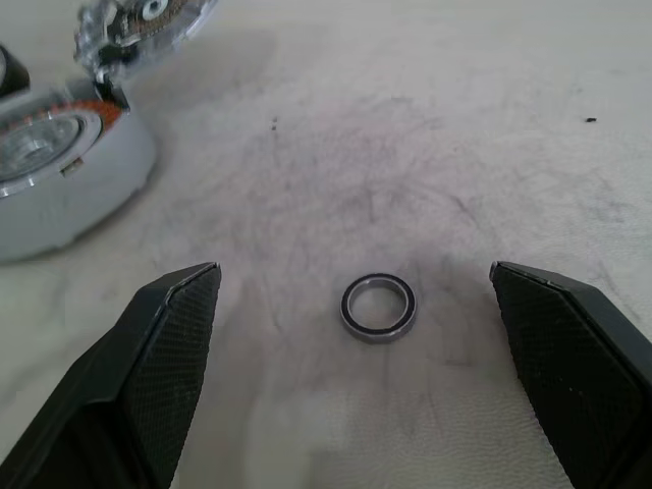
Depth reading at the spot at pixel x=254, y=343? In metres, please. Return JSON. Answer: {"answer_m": 0.106}
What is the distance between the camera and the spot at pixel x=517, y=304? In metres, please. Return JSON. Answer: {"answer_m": 0.088}
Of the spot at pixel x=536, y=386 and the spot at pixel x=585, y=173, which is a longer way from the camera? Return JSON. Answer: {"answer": "spot at pixel x=585, y=173"}
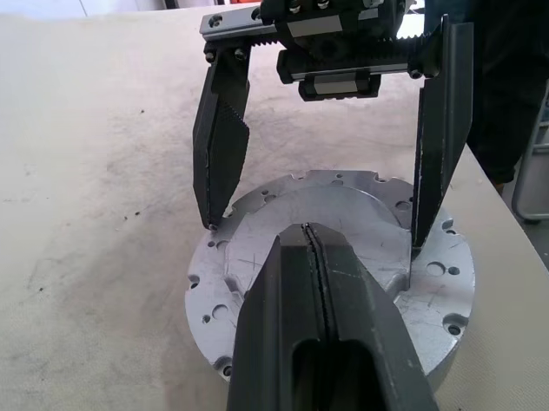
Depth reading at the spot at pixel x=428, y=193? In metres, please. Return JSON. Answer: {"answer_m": 0.106}
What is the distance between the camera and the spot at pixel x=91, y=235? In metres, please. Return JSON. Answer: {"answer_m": 0.182}
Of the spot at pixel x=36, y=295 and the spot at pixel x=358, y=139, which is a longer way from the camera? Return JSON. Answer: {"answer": "spot at pixel x=358, y=139"}
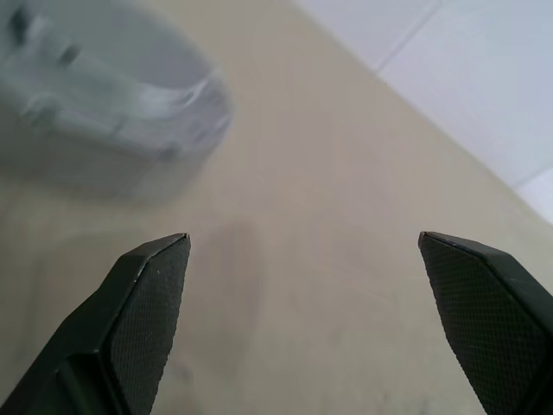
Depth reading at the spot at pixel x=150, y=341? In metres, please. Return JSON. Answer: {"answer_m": 0.074}
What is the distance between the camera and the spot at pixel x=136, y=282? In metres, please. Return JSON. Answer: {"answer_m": 0.068}
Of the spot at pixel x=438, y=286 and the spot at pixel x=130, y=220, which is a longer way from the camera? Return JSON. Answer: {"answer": "spot at pixel x=130, y=220"}
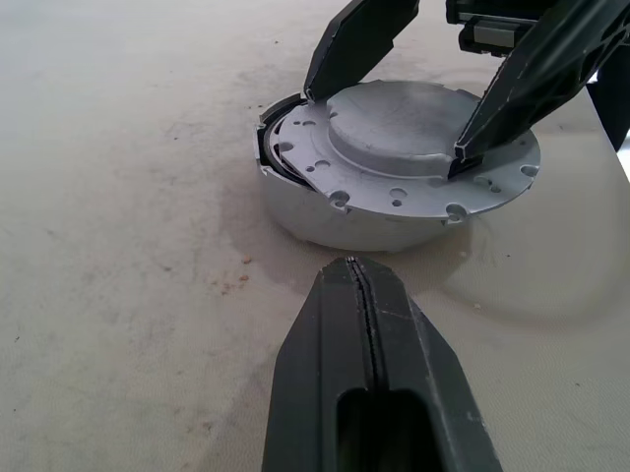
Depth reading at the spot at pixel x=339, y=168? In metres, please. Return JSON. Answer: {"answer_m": 0.126}
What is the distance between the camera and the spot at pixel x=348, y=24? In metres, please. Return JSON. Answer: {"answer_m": 0.154}
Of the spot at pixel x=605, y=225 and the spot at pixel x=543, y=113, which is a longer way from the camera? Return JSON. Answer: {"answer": "spot at pixel x=605, y=225"}
